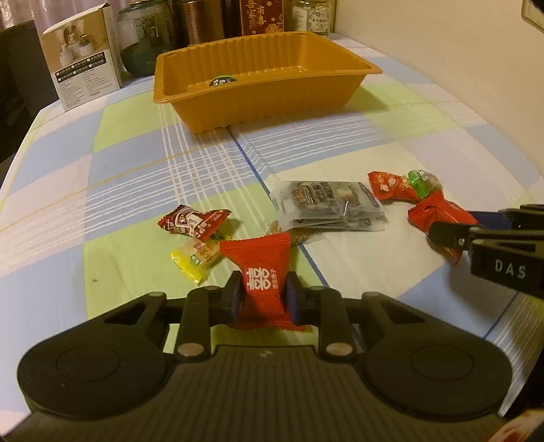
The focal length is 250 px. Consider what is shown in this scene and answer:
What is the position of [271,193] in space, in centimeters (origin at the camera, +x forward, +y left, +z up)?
(21.6, -0.5, 1.8)

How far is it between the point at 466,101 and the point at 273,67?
397 mm

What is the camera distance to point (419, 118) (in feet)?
0.998

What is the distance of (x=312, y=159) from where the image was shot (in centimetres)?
24.6

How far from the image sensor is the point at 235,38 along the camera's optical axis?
344 millimetres

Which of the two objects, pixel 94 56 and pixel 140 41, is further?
pixel 140 41

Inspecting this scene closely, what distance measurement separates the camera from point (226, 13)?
0.419 m

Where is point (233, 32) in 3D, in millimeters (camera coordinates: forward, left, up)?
(467, 74, 414)

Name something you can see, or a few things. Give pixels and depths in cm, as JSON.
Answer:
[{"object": "red matte candy packet", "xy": [263, 278], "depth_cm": 13.9}, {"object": "orange tray", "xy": [259, 85], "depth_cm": 23.7}, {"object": "counter", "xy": [129, 190], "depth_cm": 22.5}]

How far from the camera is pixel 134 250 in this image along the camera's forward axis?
0.185m

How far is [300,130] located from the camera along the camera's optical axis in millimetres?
276

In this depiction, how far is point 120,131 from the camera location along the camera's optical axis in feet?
0.965

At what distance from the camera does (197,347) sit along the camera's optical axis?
0.200 ft

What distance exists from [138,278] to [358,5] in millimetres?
765

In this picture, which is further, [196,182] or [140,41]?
[140,41]

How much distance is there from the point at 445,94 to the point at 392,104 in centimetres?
19.4

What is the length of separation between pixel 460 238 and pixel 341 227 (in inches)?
3.60

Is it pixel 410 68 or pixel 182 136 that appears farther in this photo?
pixel 410 68
